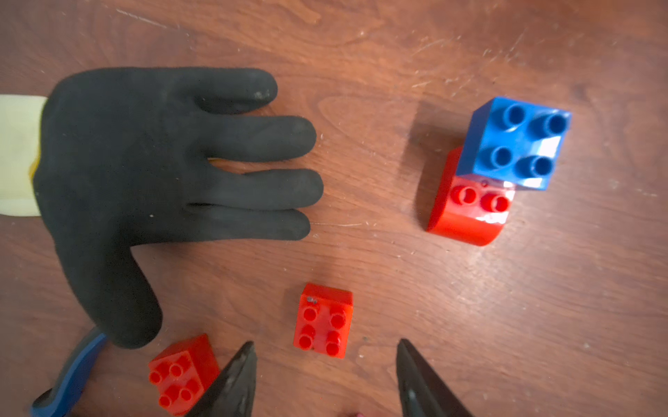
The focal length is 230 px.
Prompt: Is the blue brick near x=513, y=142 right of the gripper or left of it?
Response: I'm going with right.

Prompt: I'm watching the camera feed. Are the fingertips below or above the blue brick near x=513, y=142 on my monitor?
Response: The fingertips appear below the blue brick near x=513, y=142 in the image.

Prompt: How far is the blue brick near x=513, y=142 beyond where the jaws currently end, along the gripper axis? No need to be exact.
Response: 4 centimetres more.

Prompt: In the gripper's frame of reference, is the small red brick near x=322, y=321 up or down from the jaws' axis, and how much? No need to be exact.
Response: Shift 3 centimetres down.

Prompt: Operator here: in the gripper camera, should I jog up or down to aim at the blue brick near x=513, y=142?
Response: Direction: up.

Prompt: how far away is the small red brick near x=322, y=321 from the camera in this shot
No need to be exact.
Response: 14 centimetres from the camera.

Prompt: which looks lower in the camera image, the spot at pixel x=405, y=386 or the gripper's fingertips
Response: The spot at pixel x=405, y=386 is lower in the camera image.

